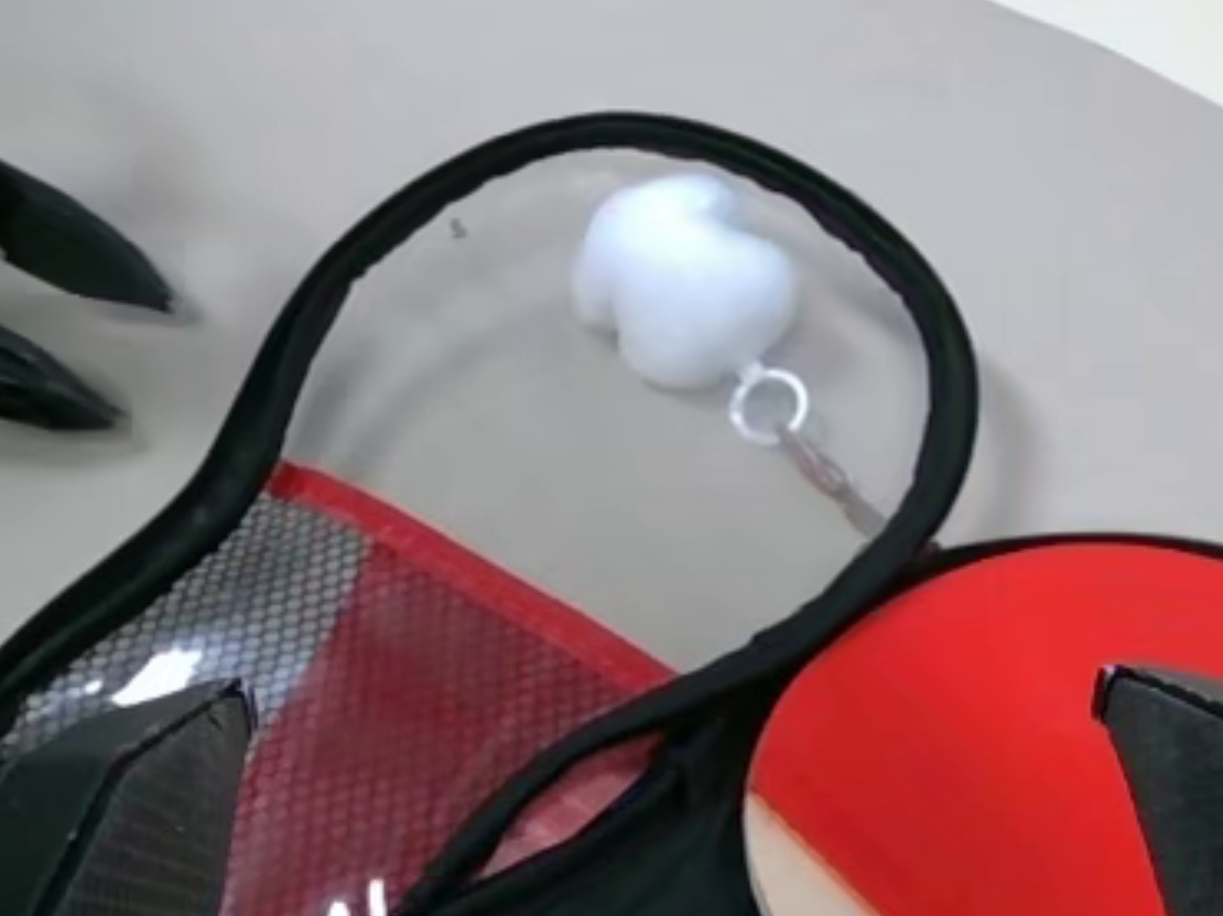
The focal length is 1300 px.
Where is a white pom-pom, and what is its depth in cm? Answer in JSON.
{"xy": [692, 295], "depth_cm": 35.6}
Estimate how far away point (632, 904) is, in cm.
25.3
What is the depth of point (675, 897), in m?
0.253
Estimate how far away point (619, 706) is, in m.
0.282
